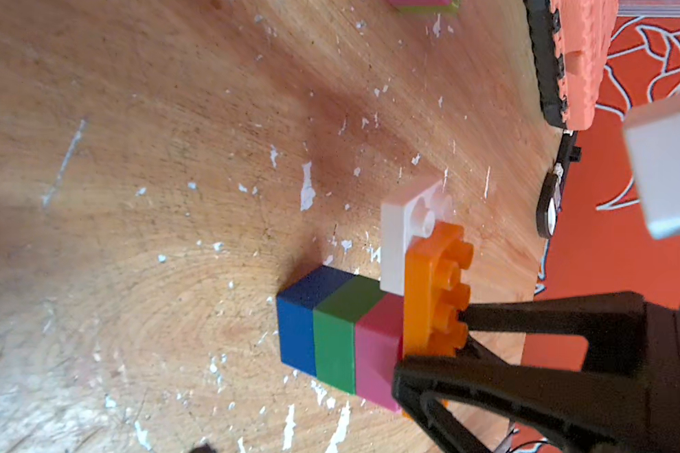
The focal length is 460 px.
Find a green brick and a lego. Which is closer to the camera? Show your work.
Green brick: pixel (341, 310), depth ~ 18.5 cm
Lego: pixel (437, 296), depth ~ 16.4 cm
Compare the depths: 16.4 < 18.5
Closer: lego
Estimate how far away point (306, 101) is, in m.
0.186
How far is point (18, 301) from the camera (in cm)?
10.8
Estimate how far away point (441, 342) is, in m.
0.170
